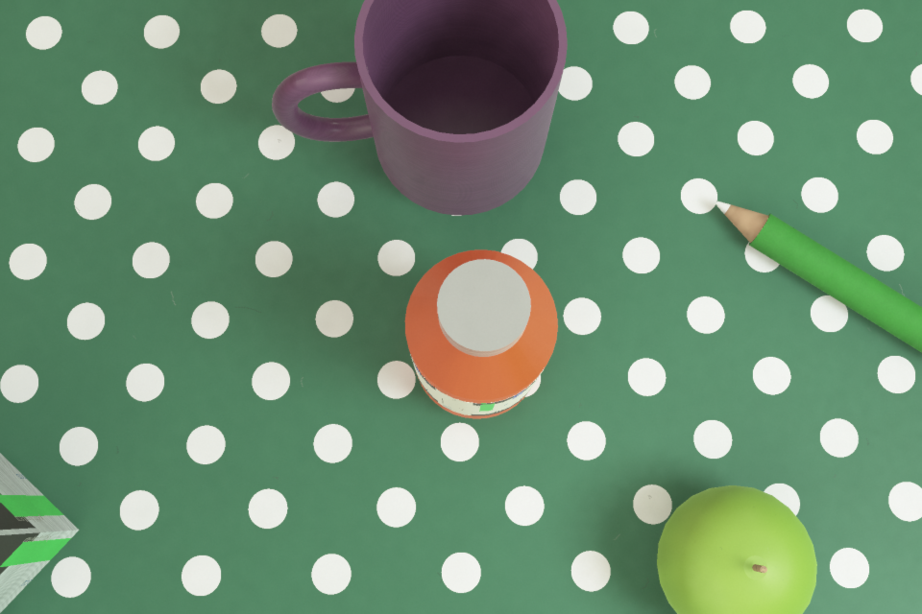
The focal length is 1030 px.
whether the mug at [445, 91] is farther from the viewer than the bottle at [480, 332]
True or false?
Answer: True
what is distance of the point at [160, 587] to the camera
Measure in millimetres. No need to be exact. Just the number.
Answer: 424
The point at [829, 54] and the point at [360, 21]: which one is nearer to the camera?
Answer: point at [360, 21]
